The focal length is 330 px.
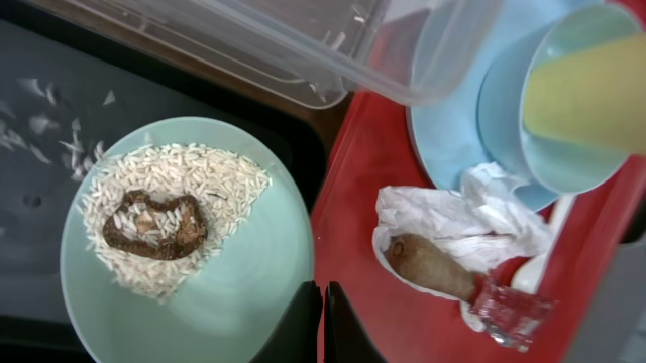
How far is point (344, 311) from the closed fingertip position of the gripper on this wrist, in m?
0.024

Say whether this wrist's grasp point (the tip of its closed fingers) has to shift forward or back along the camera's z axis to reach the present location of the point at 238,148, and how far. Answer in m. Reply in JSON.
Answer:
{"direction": "forward", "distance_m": 0.078}

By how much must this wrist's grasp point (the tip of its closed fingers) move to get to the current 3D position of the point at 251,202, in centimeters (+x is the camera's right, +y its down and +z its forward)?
(-3.8, -2.3, 8.7)

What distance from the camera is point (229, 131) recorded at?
0.169 m

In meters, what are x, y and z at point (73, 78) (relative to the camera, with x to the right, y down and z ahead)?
(-0.131, -0.055, 0.170)

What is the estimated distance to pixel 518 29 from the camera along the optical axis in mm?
235

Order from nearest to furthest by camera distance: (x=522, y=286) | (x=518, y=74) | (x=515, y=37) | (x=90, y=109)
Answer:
(x=90, y=109), (x=518, y=74), (x=515, y=37), (x=522, y=286)

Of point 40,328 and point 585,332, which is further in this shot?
point 585,332

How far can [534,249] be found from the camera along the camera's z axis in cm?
26.3

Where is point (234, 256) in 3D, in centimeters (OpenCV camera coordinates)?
(-5.0, 4.2, 18.7)

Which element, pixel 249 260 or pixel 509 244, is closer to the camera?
pixel 249 260

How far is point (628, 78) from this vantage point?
0.554ft

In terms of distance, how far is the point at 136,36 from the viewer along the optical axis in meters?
0.172

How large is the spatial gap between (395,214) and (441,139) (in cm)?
6.1

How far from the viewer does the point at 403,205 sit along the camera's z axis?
0.726 feet

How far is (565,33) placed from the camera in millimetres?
209

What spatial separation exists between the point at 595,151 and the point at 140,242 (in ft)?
0.971

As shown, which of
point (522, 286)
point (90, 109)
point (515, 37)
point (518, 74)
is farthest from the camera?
point (522, 286)

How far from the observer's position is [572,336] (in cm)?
31.1

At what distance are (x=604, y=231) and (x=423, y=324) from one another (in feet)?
0.657

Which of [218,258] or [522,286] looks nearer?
[218,258]

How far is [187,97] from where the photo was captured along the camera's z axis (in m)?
0.187

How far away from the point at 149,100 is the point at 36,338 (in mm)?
153

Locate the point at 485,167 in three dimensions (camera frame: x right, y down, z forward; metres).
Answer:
(0.118, -0.011, 0.238)

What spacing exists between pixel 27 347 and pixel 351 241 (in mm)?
203

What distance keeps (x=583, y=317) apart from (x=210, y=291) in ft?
1.128

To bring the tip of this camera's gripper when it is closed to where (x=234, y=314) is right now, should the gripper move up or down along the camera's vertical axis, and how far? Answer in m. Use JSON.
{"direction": "down", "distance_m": 0.041}
